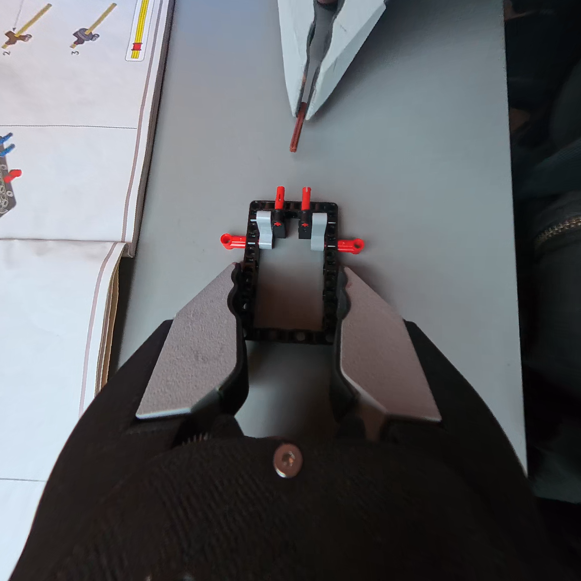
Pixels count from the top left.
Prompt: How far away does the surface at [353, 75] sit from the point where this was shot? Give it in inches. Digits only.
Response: 7.5

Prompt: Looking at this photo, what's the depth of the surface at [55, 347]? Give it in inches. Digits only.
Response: 5.2

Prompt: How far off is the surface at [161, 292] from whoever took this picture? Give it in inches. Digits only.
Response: 5.9

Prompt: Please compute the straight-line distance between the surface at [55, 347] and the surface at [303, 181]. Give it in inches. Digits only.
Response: 7.0

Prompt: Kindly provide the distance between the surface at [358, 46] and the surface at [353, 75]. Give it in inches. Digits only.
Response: 2.2

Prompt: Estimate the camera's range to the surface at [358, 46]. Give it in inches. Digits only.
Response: 5.5

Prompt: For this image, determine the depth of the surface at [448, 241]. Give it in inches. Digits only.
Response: 6.3

